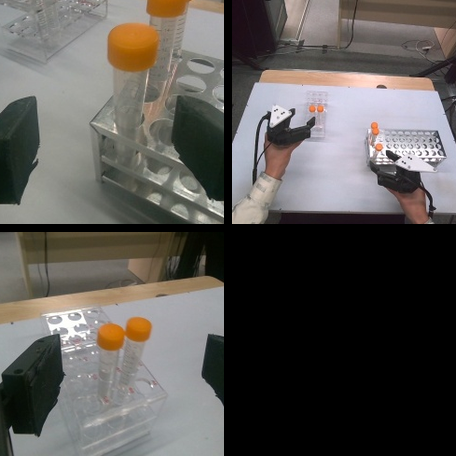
How far does the spot at column 26, row 6 lie from the point of view of this shot, in cm? Round it. Say it as you would aloud. twenty-five centimetres
Does the gap between the lens and the spot at column 203, row 197 exceed 31 centimetres? (yes/no) no
Tell me if the spot at column 62, row 189 is nearer to the camera than 40 centimetres. (yes/no) yes
What's the depth of the spot at column 207, row 182 in this frame, in cm? Round it. Say it as you would aloud. eight centimetres
How much distance lies between the spot at column 207, row 182 and the spot at column 203, row 197, point to point, in cm? Round it. Say it as you would aloud. six centimetres
i need the depth for the spot at column 12, row 63
(Unit: cm) Round it. Say it as you would aloud. thirty centimetres
camera to the spot at column 92, row 199 distance pls
(Unit: cm) Round it. Say it as you would aloud. seventeen centimetres
